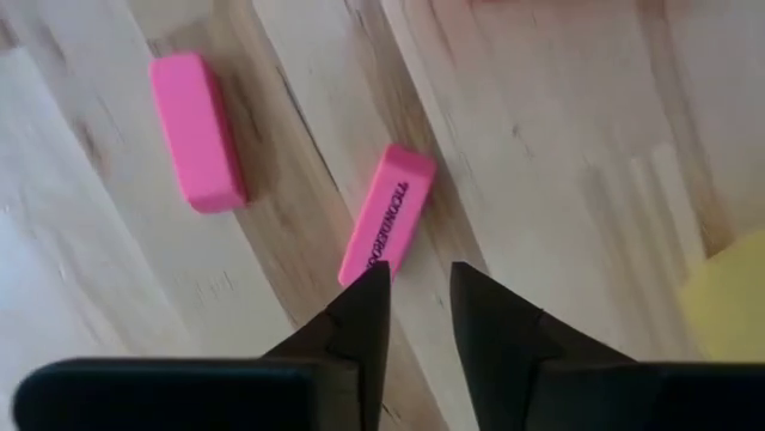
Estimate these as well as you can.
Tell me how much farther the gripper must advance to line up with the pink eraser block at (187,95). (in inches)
2.0 inches.
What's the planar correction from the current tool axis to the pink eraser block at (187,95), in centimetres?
Left 8.3 centimetres / up 5.0 centimetres.
